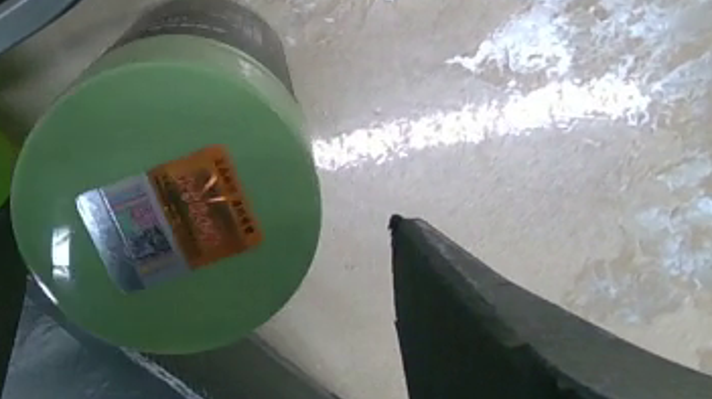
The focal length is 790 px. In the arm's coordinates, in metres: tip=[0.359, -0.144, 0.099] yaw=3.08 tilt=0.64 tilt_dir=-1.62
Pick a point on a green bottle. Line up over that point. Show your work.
Green bottle: pixel (167, 207)
Spot straight below the gripper: (206, 231)
Error right in the image ≈ -0.006 m
Error up in the image ≈ 0.011 m
Image right, in the arm's axes = (cos(yaw), sin(yaw)) = (cos(3.08), sin(3.08)) = (-0.998, 0.062)
Image up, in the arm's axes = (-sin(yaw), cos(yaw)) = (-0.062, -0.998)
Move = error right × image right + error up × image up = -0.006 × (-0.998, 0.062) + 0.011 × (-0.062, -0.998) = (0.005, -0.011) m
New position = tip + move = (0.359, -0.144) + (0.005, -0.011) = (0.364, -0.155) m
Distance to move = √(0.005² + (-0.011)²) = 0.012 m
Lined up already (within 0.02 m)? 0.012 < 0.02, so yes
